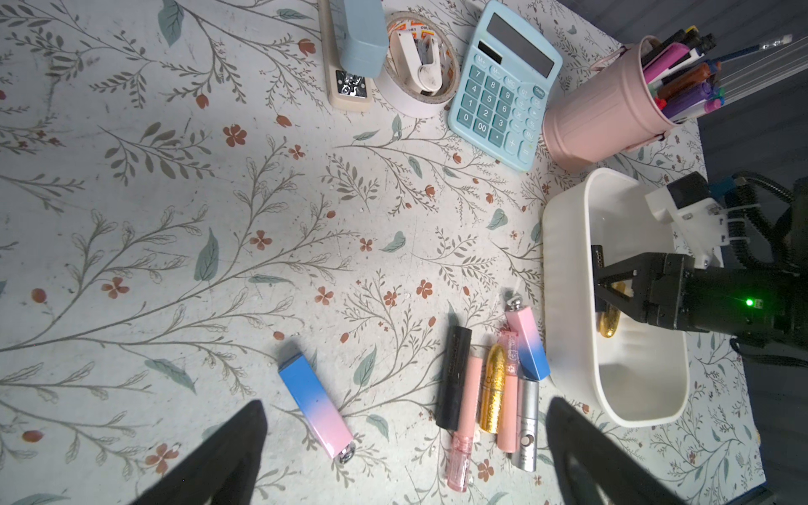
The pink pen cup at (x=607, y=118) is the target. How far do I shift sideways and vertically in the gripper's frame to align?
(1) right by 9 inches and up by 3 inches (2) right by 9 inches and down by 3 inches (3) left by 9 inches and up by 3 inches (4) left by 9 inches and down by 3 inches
(1) right by 9 inches and up by 3 inches
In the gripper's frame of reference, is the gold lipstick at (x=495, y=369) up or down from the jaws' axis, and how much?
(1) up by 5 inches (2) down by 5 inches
(2) down by 5 inches
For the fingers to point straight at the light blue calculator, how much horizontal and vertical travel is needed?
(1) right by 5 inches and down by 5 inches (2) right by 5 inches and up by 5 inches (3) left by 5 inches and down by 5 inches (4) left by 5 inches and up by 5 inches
(2) right by 5 inches and up by 5 inches
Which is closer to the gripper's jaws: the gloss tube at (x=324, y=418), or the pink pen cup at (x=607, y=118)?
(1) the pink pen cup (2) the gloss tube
(2) the gloss tube
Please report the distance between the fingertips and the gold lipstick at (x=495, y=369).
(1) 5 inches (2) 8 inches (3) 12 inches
(2) 8 inches
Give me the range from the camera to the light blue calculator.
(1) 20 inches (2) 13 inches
(2) 13 inches
